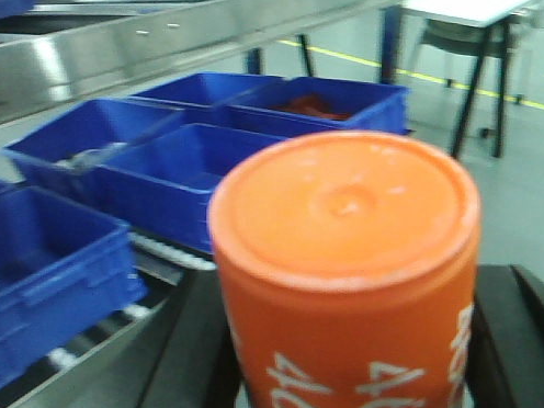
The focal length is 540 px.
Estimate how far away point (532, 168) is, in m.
2.363
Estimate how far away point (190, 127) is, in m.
1.584
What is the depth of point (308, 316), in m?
0.075
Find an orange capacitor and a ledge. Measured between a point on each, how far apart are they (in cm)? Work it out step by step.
Orange capacitor: at (347, 271), depth: about 7.5 cm
Ledge: at (214, 25), depth: about 88.9 cm
Offset across the image: about 31.4 cm
Depth offset = 88.9 - 7.5 = 81.4 cm
Total distance = sqrt(offset across the image^2 + depth offset^2) = sqrt(31.4^2 + 81.4^2) = 87.2 cm
